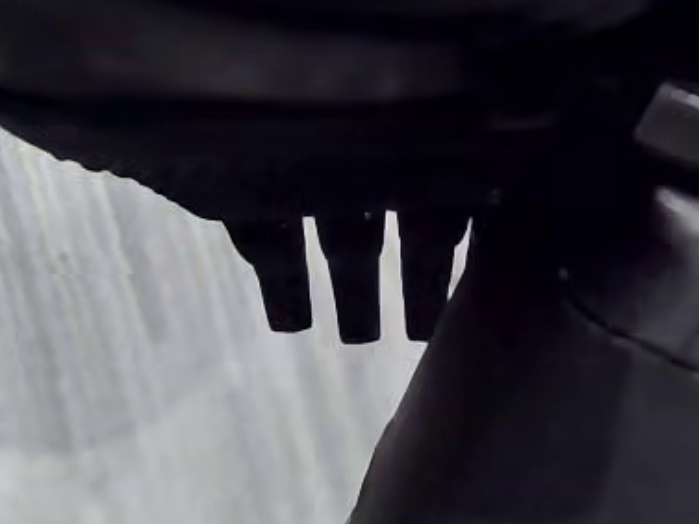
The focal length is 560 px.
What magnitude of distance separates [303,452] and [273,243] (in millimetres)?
600

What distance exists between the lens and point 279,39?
4.7 cm

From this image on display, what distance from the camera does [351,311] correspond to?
0.16m

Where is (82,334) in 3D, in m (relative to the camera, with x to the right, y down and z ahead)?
(-0.272, 0.077, 0.593)

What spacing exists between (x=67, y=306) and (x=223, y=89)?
0.61 m

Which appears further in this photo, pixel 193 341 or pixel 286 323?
pixel 193 341

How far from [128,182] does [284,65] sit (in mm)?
660

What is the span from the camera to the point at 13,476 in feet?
1.73

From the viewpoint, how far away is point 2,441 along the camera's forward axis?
532 mm

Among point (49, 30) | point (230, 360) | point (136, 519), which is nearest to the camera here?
point (49, 30)

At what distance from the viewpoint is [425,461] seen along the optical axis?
65 mm

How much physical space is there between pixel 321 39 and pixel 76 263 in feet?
2.06

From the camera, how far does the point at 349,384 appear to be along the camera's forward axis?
0.73 metres

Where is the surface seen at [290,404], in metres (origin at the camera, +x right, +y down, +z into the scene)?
(-0.075, 0.178, 0.682)

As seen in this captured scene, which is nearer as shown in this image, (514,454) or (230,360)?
(514,454)

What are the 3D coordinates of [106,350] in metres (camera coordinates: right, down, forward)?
(-0.252, 0.095, 0.598)

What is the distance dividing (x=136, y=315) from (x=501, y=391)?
0.62 metres

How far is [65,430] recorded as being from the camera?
1.833ft

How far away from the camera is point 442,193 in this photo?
0.07 meters

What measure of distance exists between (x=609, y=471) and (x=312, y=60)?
47 mm

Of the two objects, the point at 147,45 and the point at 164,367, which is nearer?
the point at 147,45

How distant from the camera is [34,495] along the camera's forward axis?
0.53m

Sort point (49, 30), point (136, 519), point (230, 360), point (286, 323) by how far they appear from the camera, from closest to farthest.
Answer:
point (49, 30), point (286, 323), point (136, 519), point (230, 360)
